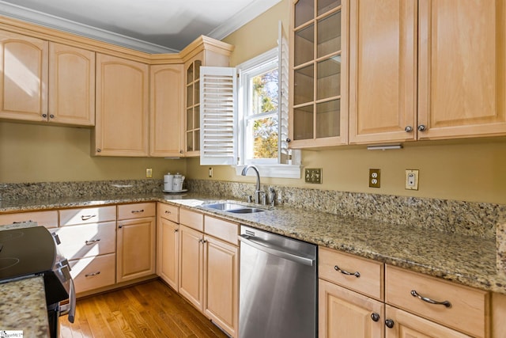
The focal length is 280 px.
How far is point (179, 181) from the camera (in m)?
3.338
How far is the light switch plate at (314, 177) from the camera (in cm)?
210.0
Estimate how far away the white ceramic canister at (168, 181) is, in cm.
335.4
